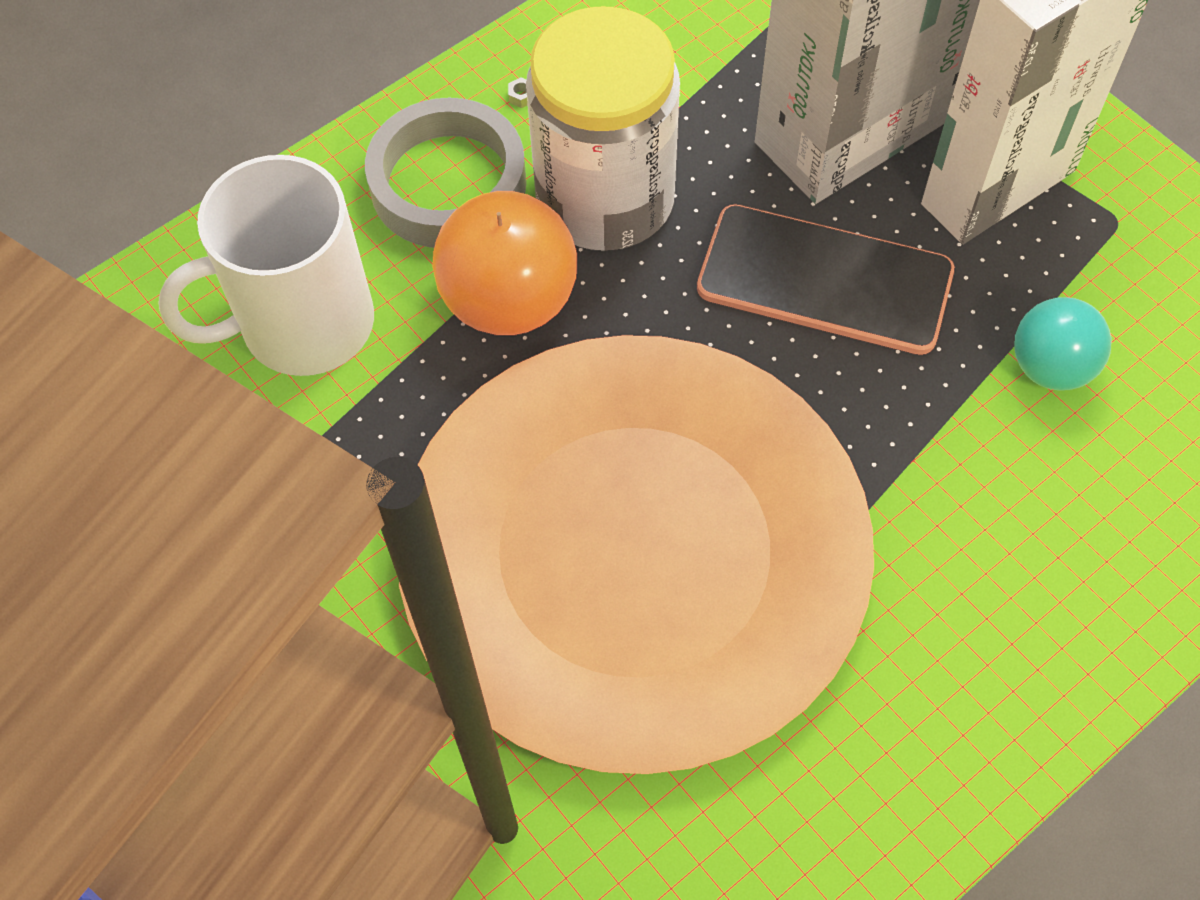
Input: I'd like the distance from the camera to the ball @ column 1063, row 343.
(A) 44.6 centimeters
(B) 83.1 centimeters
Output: B
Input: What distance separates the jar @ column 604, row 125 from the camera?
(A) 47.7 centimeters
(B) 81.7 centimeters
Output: B
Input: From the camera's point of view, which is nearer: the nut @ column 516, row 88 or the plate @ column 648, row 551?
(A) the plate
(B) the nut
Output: A
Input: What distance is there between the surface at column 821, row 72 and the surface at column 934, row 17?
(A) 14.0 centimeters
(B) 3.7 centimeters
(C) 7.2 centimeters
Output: C
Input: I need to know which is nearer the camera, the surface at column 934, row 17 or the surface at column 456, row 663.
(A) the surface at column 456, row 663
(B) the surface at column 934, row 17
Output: A
